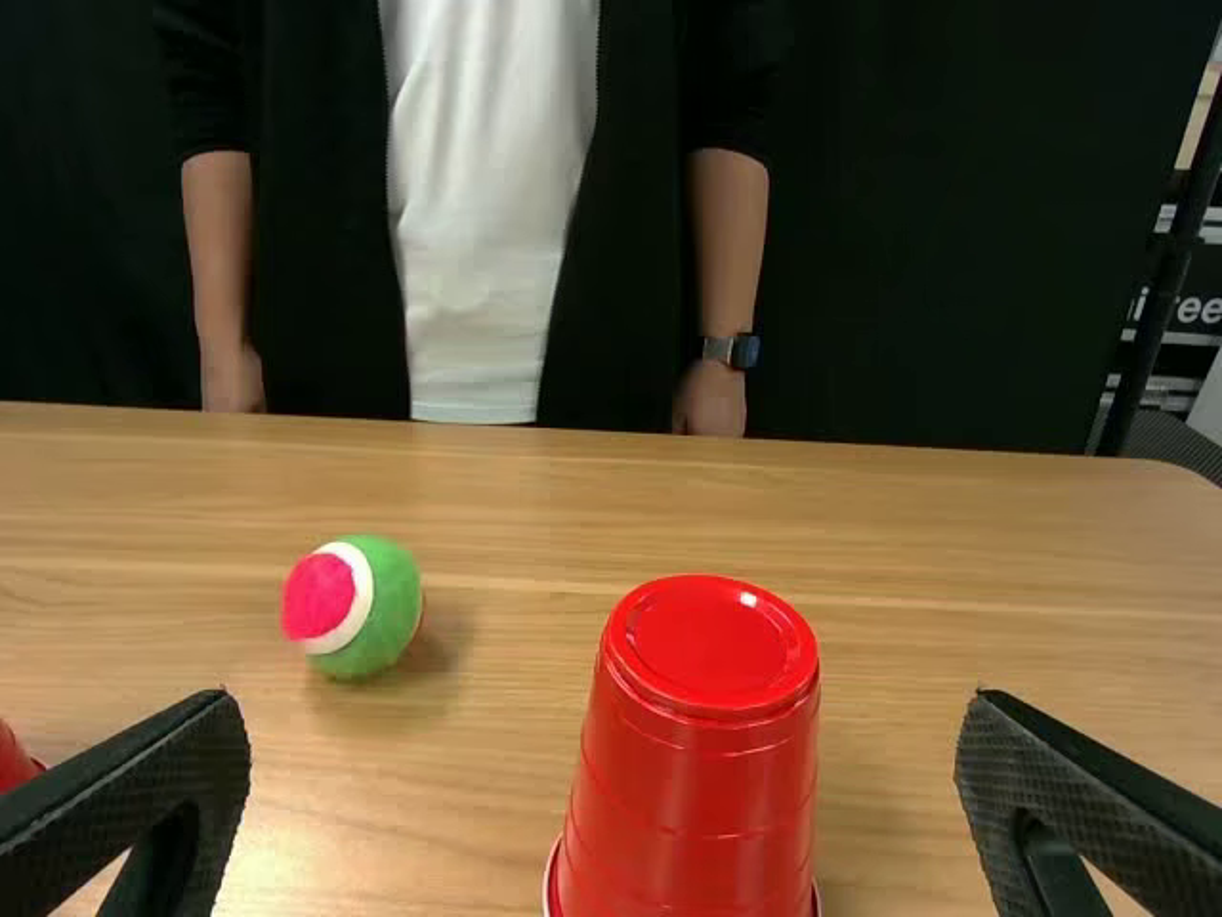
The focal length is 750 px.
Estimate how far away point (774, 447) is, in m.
0.618
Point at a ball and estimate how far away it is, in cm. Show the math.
Pixel: (354, 600)
Edges: (351, 535), (351, 677)
Apparent span = 677 - 535 = 142 px
Real span: about 6.4 cm
Depth = focal length * real span / apparent span = 750 * 6.4 / 142 = 33.8 cm
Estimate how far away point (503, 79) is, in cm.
57.6
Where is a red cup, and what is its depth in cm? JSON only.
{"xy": [690, 820], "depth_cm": 18.6}
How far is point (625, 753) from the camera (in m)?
0.190
